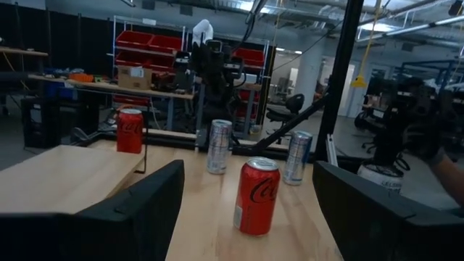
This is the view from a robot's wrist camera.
Q: Estimate the camera's range to the red can near x=259, y=174. Measure in inches. Roughly is fine. Spell it out.
A: Fourteen inches
Q: Along whichever side is longest, how long is the red can near x=259, y=174? Measure in inches. Roughly is fine. Spell it out.
A: Five inches
